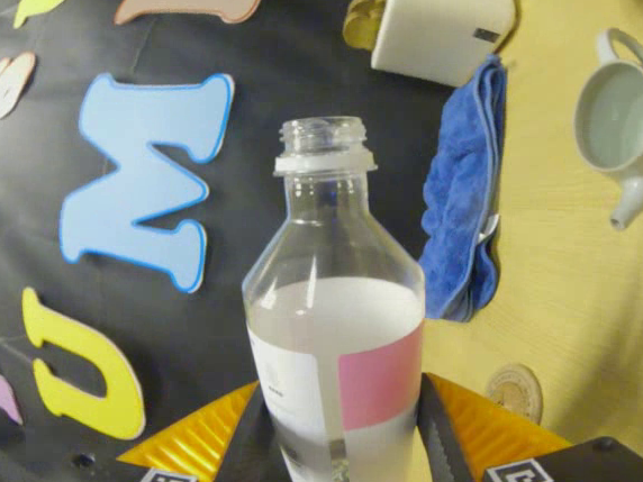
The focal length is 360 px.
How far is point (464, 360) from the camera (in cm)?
36.3
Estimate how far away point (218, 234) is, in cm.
53.0
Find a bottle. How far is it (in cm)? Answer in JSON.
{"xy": [334, 319], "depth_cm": 9.3}
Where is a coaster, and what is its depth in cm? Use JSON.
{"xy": [515, 391], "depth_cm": 24.7}
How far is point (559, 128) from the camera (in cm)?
26.6
